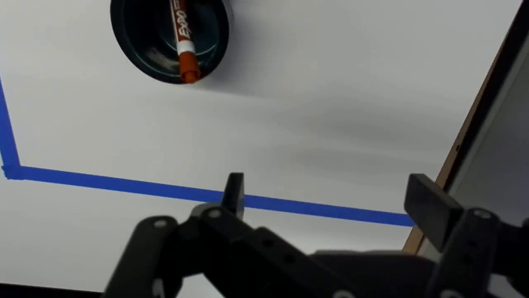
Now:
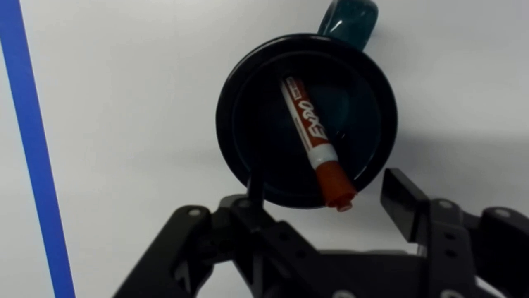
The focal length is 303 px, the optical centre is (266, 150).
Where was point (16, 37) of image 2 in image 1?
out of view
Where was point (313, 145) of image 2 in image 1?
[179, 39]
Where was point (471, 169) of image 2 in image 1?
[314, 83]
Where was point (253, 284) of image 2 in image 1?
on the gripper
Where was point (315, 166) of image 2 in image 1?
[179, 53]
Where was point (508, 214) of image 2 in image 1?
on the gripper
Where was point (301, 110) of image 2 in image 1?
[177, 16]
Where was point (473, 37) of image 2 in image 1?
out of view
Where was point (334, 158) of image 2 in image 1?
[192, 50]
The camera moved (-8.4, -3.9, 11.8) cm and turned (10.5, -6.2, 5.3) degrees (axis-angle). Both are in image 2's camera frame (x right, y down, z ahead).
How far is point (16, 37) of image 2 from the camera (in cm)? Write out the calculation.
In image 1: out of view, so can't triangulate
Depth by eye ≈ 25.6 cm
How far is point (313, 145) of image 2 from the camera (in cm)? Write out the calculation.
In image 1: (179, 39)
Lens distortion: small
With the camera's turn undone = (179, 39) rotated by (-10.5, 6.2, -5.3) degrees = (210, 107)
Shift in x = 210 − 313 = -103 px
Pixels from centre = 210 − 266 = -56 px
Depth = (focal length × move right − pixels from centre × move ahead) ÷ shift = (303 × (-8.4) − (-56) × 11.8) ÷ (-103) = (-2545.2 − (-660.8)) ÷ (-103) = -1884.4 ÷ (-103) = 18.3 cm
